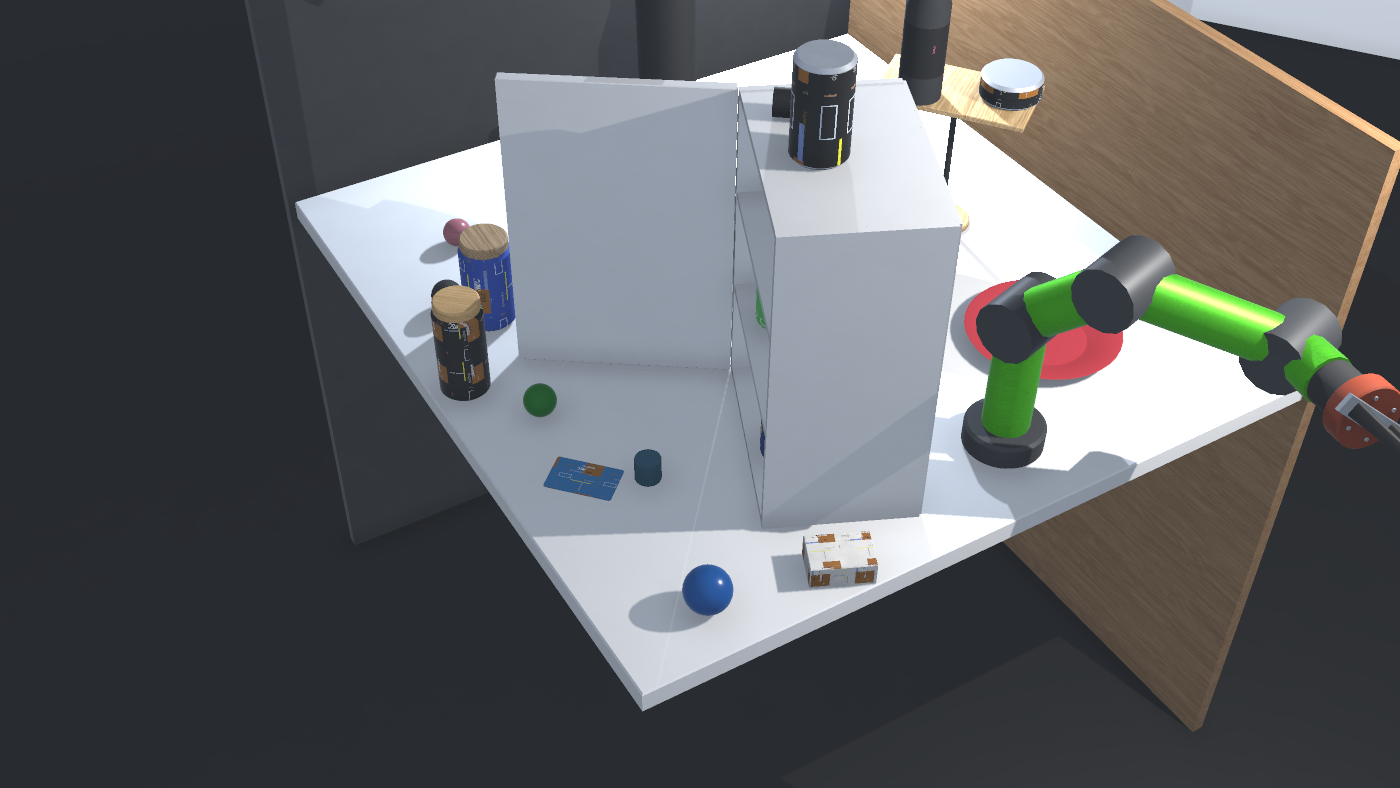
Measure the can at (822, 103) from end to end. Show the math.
Physical span: about 13.3 cm
Edges: (817, 169), (827, 40)
Apparent span = sqrt((827 - 817)^2 + (169 - 40)^2) = 129 px
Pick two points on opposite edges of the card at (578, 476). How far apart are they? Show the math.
Physical span: about 8.4 cm
Edges: (550, 471), (616, 485)
Apparent span = sqrt((616 - 550)^2 + (485 - 471)^2) = 67 px
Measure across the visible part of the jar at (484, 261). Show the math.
Physical span: about 14.3 cm
Edges: (481, 223), (490, 330)
Apparent span = sqrt((490 - 481)^2 + (330 - 223)^2) = 107 px
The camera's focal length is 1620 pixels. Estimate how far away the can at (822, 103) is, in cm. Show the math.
Depth = focal length * physical span / apparent span = 1620 * 13.3 / 129 = 167.0 cm
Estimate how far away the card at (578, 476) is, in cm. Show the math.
Depth = focal length * physical span / apparent span = 1620 * 8.4 / 67 = 203.1 cm
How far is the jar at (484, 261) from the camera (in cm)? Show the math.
Depth = focal length * physical span / apparent span = 1620 * 14.3 / 107 = 216.5 cm
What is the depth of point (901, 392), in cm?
178.0
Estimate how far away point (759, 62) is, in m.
2.691
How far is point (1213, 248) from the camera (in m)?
2.166
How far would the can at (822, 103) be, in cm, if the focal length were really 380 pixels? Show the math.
Depth = focal length * physical span / apparent span = 380 * 13.3 / 129 = 39.2 cm
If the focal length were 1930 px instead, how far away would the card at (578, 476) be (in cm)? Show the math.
Depth = focal length * physical span / apparent span = 1930 * 8.4 / 67 = 242.0 cm
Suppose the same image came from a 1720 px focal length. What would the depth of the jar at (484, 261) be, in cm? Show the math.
Depth = focal length * physical span / apparent span = 1720 * 14.3 / 107 = 229.9 cm
